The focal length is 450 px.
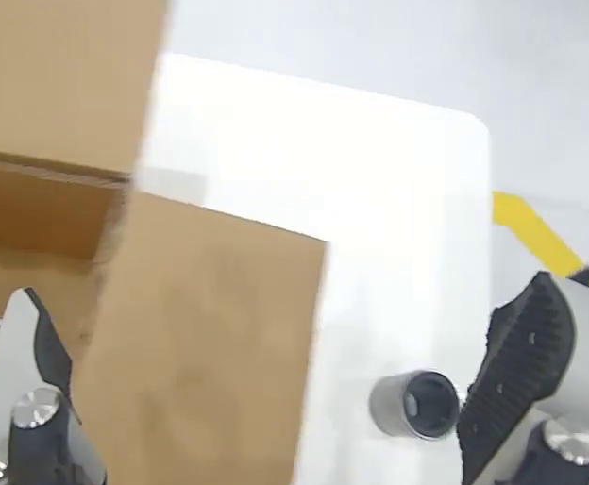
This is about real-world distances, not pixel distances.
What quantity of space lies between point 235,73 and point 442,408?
0.389 metres

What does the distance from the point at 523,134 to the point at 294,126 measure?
3.681ft

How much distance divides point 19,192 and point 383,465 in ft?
1.141

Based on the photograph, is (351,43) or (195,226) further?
(351,43)

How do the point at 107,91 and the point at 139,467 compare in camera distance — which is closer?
the point at 139,467

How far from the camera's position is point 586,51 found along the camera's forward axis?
1.540 m

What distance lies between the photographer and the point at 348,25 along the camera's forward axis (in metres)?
1.449

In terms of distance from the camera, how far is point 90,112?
261 millimetres

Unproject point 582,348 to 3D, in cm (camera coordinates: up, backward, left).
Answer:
(-1.8, -7.5, -4.8)

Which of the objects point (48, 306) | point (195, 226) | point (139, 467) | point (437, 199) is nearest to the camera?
point (139, 467)

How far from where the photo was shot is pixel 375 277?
0.433 m

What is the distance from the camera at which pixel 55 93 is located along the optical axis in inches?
10.26

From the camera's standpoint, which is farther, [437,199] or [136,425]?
[437,199]

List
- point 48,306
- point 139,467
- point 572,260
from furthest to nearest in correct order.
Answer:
point 572,260 → point 48,306 → point 139,467

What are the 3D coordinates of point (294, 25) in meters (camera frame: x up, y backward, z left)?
(0.673, -1.421, 0.014)

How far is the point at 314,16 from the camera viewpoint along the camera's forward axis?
4.744 feet

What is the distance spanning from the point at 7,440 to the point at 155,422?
151 millimetres

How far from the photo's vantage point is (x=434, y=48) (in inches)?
57.14

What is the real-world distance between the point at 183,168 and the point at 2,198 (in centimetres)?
18.0

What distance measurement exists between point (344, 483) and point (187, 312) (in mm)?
227

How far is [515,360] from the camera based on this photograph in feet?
0.294

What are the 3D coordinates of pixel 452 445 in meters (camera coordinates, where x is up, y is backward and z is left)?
(-0.178, -0.386, -0.136)

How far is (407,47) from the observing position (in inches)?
56.62
